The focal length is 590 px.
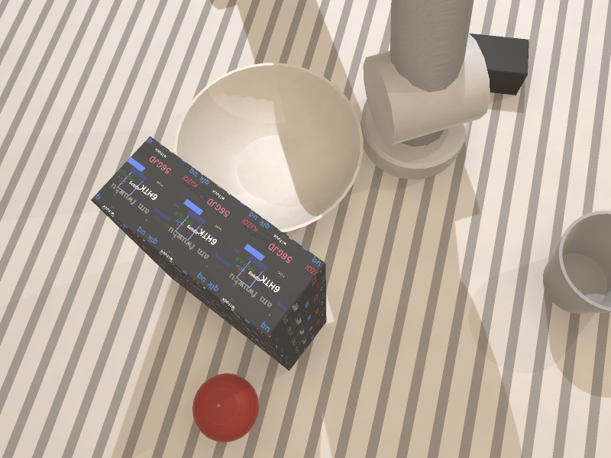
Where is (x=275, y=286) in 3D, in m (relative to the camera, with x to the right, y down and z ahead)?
(-0.019, 0.037, 0.374)

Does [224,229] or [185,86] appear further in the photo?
[185,86]

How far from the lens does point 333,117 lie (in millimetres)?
623

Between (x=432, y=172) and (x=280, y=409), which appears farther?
(x=432, y=172)

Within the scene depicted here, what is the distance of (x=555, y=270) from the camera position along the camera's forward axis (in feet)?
1.75

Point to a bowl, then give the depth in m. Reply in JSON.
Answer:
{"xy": [274, 141], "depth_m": 0.648}

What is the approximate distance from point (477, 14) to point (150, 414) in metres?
0.57

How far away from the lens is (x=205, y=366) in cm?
57.7

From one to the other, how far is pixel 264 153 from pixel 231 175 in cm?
4.5

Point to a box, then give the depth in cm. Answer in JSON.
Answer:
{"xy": [219, 250], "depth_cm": 38.3}

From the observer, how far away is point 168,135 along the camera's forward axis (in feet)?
2.17

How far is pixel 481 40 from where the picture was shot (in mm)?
636

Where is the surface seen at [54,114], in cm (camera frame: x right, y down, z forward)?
(-28.6, -13.1, 67.4)

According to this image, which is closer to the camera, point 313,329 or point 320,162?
point 313,329

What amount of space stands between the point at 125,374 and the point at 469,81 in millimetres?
425

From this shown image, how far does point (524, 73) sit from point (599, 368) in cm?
30.6

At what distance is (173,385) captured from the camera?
57.2 cm

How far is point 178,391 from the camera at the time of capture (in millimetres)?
570

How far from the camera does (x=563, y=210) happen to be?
2.018ft

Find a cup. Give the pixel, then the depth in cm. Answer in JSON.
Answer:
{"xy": [582, 266], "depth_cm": 59.1}
